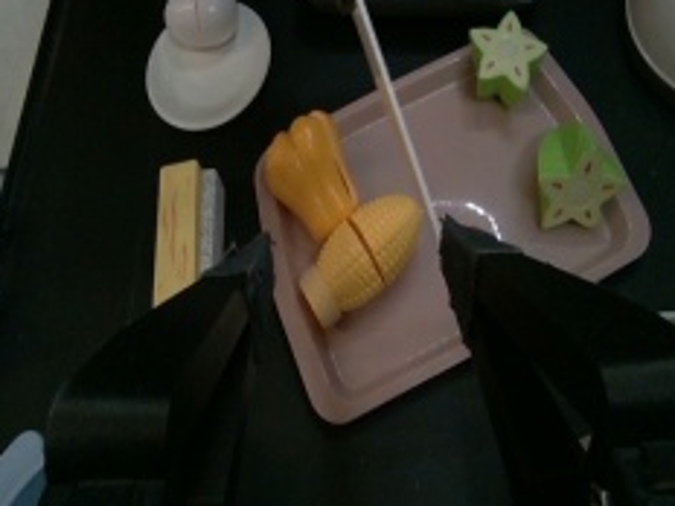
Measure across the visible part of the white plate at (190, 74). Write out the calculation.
True span ≈ 9.1 cm
Edge pixels: (149, 96), (268, 49)
Span in pixels = √((268 − 149)² + (96 − 49)²) = 128 px
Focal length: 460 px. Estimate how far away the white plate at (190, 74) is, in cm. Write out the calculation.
Depth = focal length × true span / span in pixels = 460 × 9.1 / 128 = 32.7 cm
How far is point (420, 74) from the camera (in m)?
0.320
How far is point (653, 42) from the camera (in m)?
0.294
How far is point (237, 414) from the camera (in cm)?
11.1
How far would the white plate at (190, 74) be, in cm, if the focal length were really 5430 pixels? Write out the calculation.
Depth = focal length × true span / span in pixels = 5430 × 9.1 / 128 = 386.0 cm
